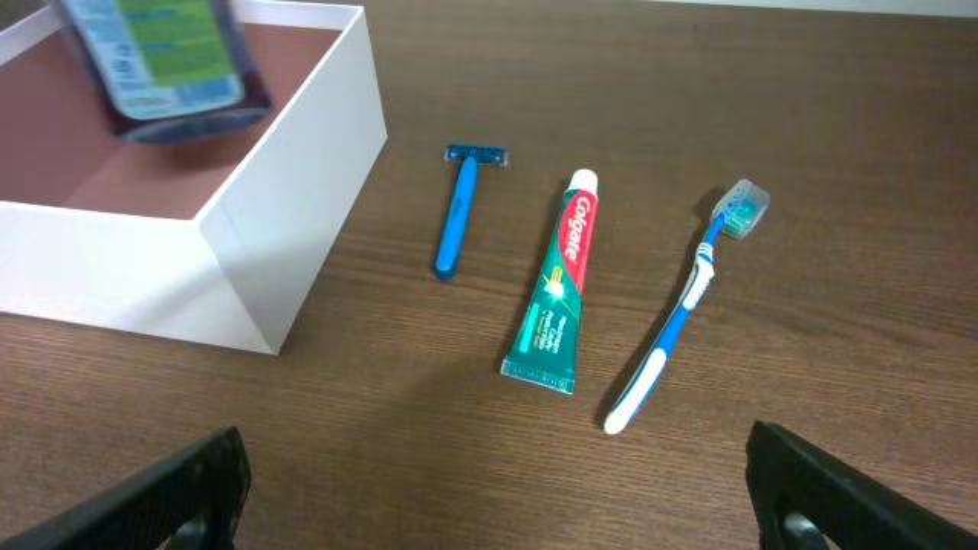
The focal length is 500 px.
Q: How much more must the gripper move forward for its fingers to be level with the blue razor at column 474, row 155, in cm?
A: Along the tool axis, the blue razor at column 474, row 155 sits beyond the tool tip by 27.0 cm.
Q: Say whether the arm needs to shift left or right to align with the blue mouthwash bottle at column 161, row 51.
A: To bring the tool in line with the blue mouthwash bottle at column 161, row 51, nudge it left.
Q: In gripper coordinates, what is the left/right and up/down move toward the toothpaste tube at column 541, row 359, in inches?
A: The alignment correction needed for the toothpaste tube at column 541, row 359 in the gripper's own frame is 1.0 in to the right and 2.5 in down.
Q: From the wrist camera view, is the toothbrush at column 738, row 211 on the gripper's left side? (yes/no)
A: No
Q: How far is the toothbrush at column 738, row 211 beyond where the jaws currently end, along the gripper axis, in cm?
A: In the gripper's forward direction, the gap from the tips to the toothbrush at column 738, row 211 measures 21.2 cm.
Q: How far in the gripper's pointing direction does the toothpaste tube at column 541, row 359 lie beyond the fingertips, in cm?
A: Moving straight along its axis, the tool tip reaches the level of the toothpaste tube at column 541, row 359 after 12.5 cm.
